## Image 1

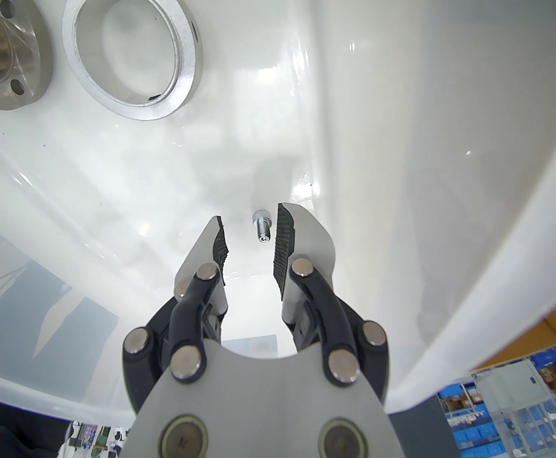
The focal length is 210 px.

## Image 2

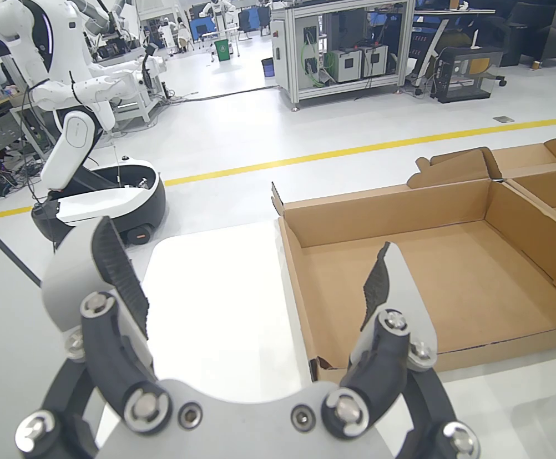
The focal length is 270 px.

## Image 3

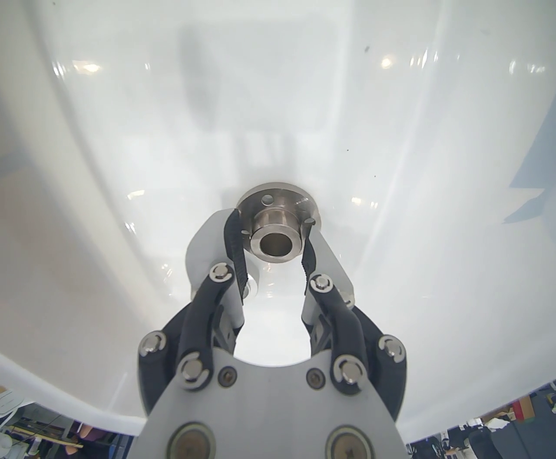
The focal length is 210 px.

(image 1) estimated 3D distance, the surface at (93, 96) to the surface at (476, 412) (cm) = 769.3
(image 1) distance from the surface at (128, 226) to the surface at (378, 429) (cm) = 16.7
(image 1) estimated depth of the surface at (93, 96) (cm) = 8.3
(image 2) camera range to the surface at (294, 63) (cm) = 267.4
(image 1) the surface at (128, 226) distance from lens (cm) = 14.7
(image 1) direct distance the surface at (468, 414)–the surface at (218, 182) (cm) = 777.5
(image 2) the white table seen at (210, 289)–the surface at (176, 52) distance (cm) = 800.7
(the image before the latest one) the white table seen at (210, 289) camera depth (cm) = 38.5
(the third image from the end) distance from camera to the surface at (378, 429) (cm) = 4.8
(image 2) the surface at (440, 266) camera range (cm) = 37.2
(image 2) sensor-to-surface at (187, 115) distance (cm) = 329.6
